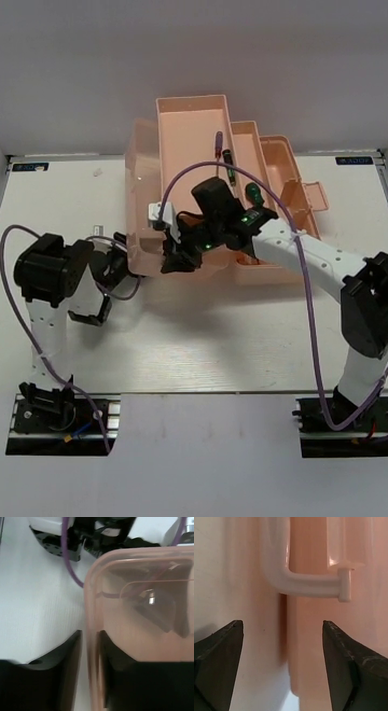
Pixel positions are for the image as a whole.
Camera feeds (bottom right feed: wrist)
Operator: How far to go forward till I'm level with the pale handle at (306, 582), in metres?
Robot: Around 0.014 metres.
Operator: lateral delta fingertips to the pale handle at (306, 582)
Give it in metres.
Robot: Right by 0.015 metres.
